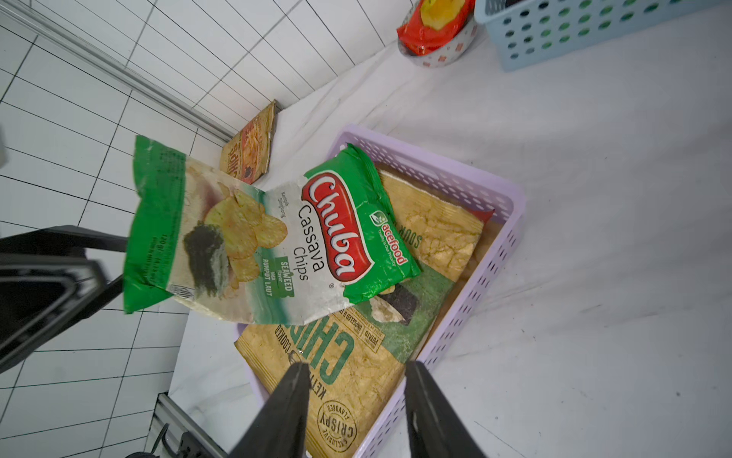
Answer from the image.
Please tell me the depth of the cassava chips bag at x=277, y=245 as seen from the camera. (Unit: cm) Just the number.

28.6

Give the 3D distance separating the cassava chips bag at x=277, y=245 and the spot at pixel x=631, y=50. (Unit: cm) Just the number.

39.9

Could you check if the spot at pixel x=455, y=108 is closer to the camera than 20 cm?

no

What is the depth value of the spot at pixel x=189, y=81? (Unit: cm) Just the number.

67.8

